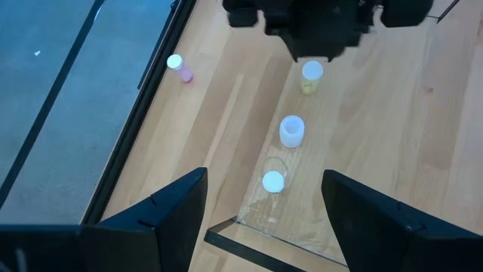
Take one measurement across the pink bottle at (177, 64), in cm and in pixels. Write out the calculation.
True size ~ 6.1 cm
Edge pixels: (169, 56), (192, 79)
Size in the image = sqrt((192 - 169)**2 + (79 - 56)**2) = 33 px
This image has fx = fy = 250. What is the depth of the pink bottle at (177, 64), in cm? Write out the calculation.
Depth = focal length * true size / size in the image = 250 * 6.1 / 33 = 46.2 cm
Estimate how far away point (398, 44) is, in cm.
38.5
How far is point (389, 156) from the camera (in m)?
0.35
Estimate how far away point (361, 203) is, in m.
0.07
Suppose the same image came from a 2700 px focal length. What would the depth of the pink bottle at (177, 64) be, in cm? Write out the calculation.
Depth = focal length * true size / size in the image = 2700 * 6.1 / 33 = 499.1 cm
